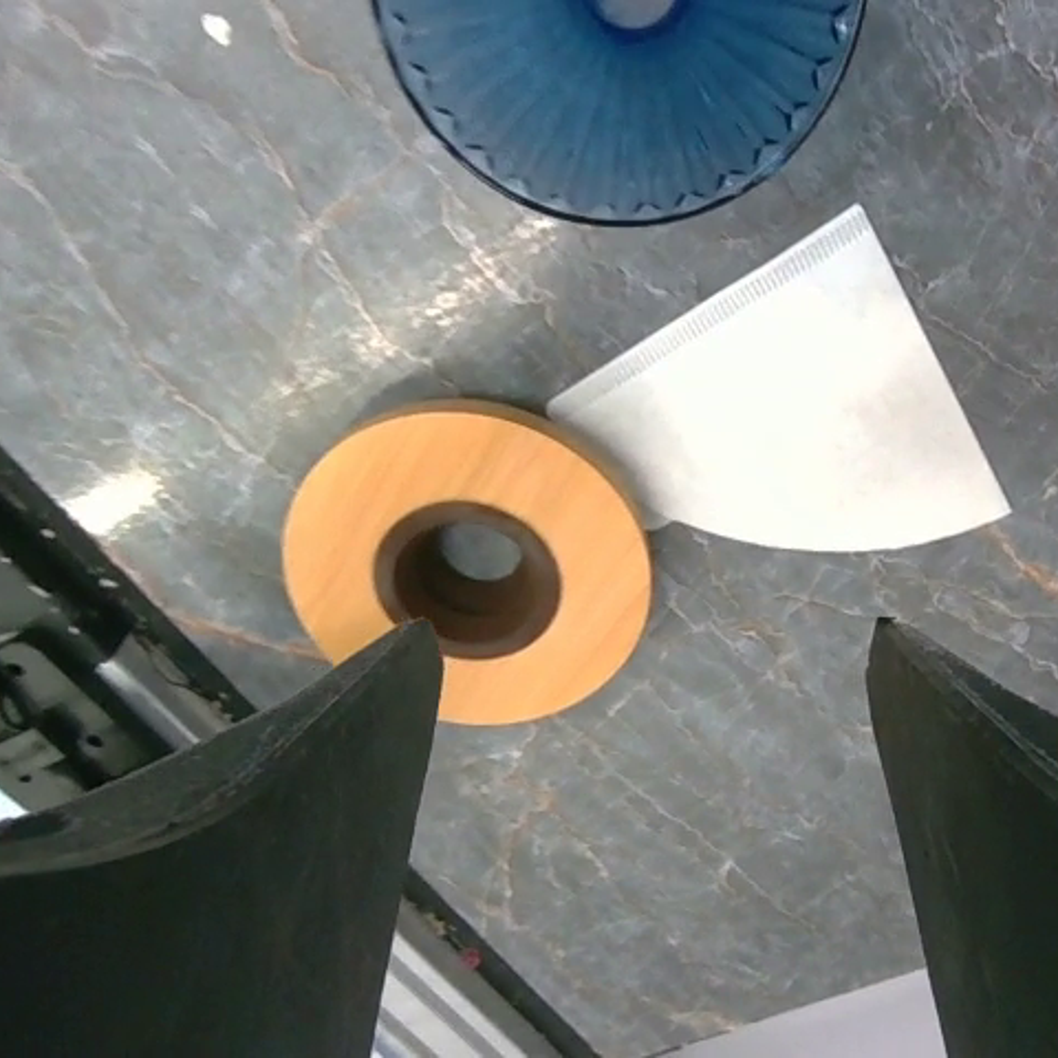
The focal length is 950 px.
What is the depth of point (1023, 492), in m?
0.321
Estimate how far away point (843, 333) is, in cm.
29.3
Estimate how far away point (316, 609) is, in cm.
31.7
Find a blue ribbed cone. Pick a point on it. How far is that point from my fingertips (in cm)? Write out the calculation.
Where the fingertips would meet: pixel (651, 644), depth ~ 14.9 cm
Blue ribbed cone: pixel (618, 109), depth ~ 22.6 cm
Ahead = object depth - fingertip depth = 22.6 - 14.9 = 7.7 cm
Right of the fingertips ~ -0.9 cm
Down from the fingertips ~ -11.9 cm
Straight-line distance = sqrt(ahead**2 + right**2 + down**2) = sqrt(7.7**2 + (-0.9)**2 + (-11.9)**2) = 14.2 cm
